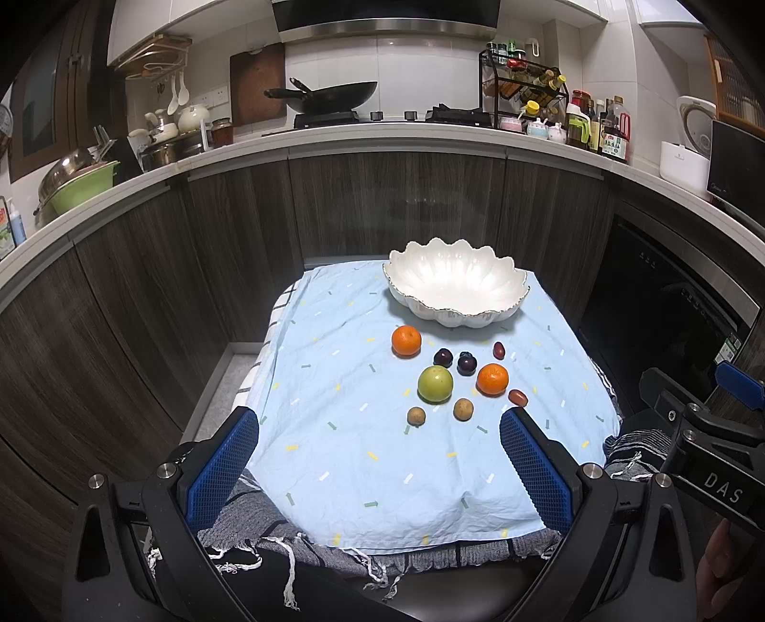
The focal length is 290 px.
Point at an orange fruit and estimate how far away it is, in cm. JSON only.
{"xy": [405, 339], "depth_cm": 44.2}
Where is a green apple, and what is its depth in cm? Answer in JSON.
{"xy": [436, 383], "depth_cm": 36.8}
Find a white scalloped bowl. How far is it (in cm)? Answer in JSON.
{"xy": [458, 283], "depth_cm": 61.9}
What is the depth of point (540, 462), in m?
0.072
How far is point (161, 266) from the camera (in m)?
0.661
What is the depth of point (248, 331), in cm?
105.0
